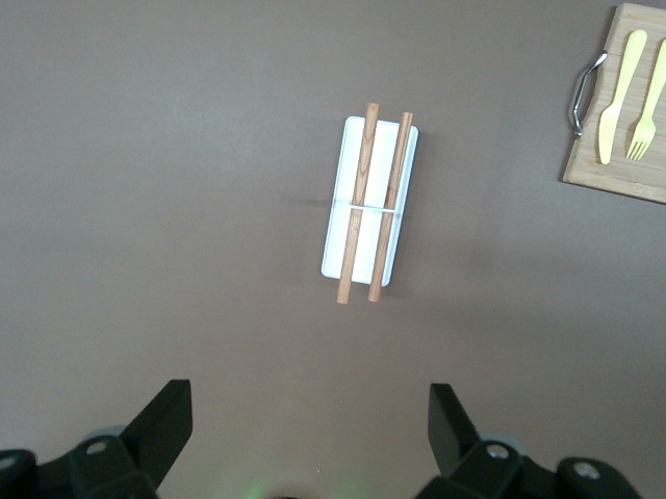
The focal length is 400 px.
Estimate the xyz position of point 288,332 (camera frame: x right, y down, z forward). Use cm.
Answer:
(-7.7, 12.6, 65.1)

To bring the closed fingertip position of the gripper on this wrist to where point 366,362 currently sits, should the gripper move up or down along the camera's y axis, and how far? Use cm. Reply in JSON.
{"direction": "down", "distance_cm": 11.3}

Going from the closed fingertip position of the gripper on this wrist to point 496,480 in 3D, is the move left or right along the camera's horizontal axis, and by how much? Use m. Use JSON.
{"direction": "right", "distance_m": 0.048}

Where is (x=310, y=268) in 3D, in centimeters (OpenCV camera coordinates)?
(-4.0, 2.3, 63.1)

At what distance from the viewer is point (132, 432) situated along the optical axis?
115 mm

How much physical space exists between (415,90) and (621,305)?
45.0cm

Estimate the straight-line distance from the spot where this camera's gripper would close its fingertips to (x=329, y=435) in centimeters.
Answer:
56.8

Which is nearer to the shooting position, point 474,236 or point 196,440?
point 474,236

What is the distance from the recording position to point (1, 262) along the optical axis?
65.9cm

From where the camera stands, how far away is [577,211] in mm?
592

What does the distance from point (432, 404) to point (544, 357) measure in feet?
1.90

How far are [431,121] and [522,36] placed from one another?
167 mm

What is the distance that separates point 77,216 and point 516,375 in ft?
2.44

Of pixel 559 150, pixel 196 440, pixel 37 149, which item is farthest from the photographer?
pixel 196 440

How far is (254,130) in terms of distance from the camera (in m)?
0.60

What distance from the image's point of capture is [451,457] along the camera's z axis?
0.12 m

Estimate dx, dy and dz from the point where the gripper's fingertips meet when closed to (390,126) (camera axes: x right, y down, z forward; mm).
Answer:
(89, -246, 415)

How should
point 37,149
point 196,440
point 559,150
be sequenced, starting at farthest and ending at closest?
point 196,440
point 37,149
point 559,150

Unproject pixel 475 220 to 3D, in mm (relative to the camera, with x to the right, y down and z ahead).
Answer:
(208, -50, 603)

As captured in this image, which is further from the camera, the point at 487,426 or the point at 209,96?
the point at 487,426

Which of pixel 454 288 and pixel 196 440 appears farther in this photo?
pixel 196 440

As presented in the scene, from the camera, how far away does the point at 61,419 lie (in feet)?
2.30

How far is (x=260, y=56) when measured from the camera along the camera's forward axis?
1.908 ft

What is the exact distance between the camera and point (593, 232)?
23.43 inches

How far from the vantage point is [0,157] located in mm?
629

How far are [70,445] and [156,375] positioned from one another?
0.22 meters

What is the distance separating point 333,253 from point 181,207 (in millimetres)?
248
